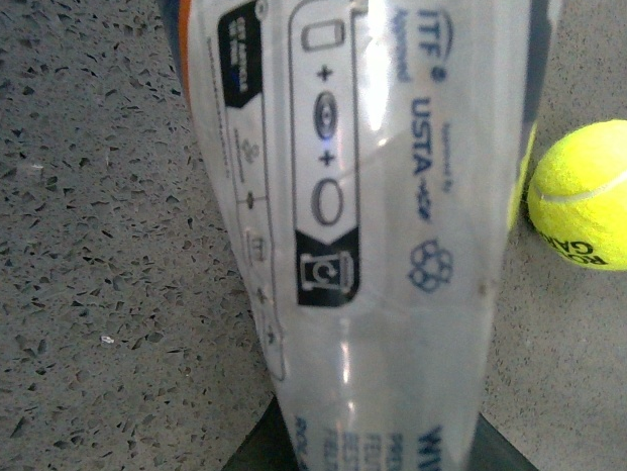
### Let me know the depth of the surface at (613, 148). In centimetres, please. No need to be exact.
17 centimetres

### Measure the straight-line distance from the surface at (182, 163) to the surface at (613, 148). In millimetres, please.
176 millimetres

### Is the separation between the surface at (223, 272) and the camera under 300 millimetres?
yep

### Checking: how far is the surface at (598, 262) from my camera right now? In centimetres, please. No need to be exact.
19 centimetres

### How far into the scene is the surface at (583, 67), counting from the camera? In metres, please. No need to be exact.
0.26 metres

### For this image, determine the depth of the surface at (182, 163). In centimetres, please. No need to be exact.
11 centimetres

